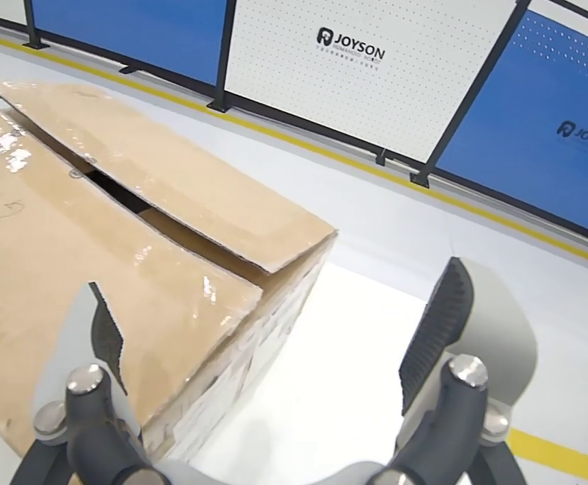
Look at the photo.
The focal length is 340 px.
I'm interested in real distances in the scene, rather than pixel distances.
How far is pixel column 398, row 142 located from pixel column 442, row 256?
91.2 cm
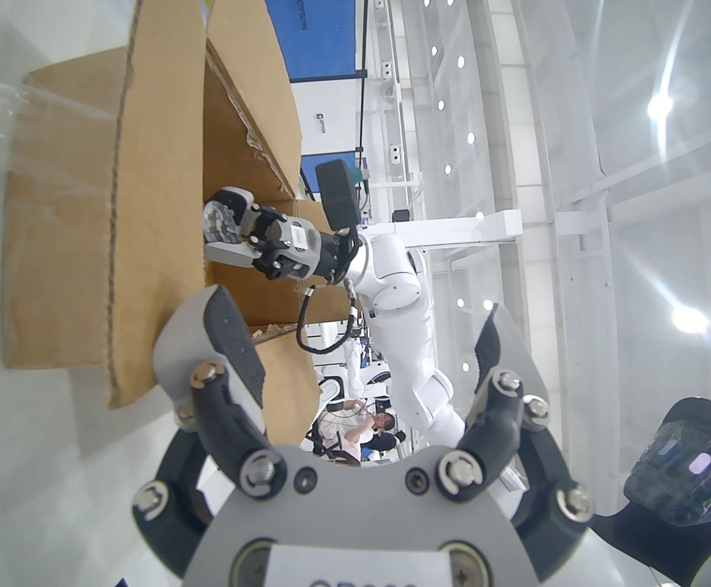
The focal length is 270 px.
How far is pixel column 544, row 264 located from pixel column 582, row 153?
180.7 cm
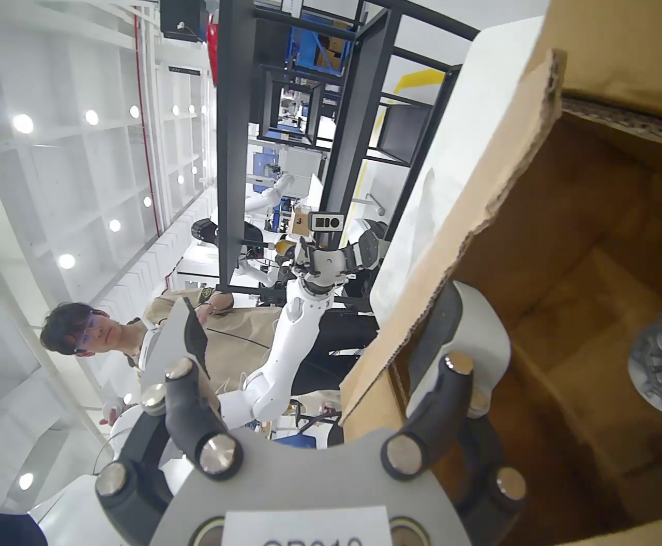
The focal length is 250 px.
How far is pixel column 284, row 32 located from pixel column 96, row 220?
408.7 cm
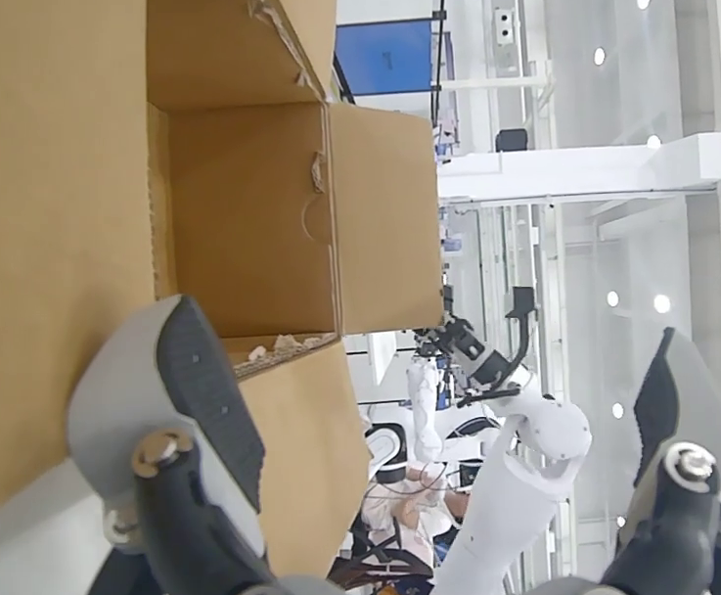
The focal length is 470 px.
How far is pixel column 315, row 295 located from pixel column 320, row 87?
18.9 cm
